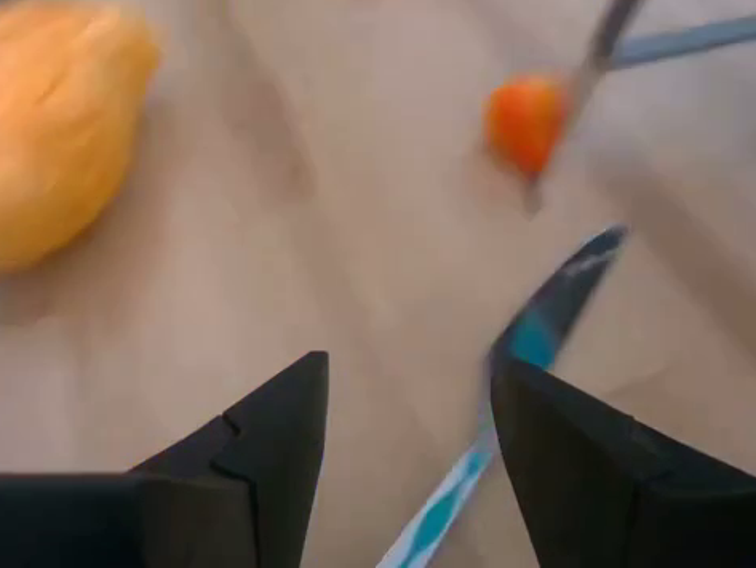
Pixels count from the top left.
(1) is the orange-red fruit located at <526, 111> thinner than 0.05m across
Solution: Yep.
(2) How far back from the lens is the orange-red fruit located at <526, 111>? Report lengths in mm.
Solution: Around 193mm.
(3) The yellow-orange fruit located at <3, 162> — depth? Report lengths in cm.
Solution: Approximately 13cm.
